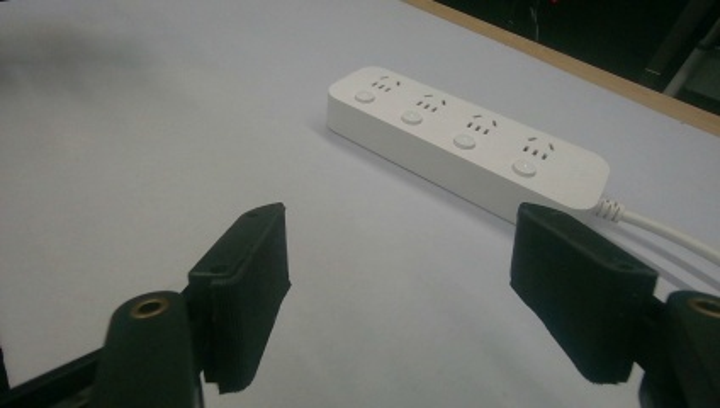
Along the camera's depth axis, how much farther is point 488,85 than point 663,352? Report lengths in inches.
12
Guess how far point 420,308 is from the lens. Report lengths in inches.
8
For this image, determine the depth of point 534,39. Report lengths in inches.
72
Compute the depth of point 136,39 in camera coordinates. Report lengths in inches.
15
Range to point 600,317? Report lengths in inches.
3
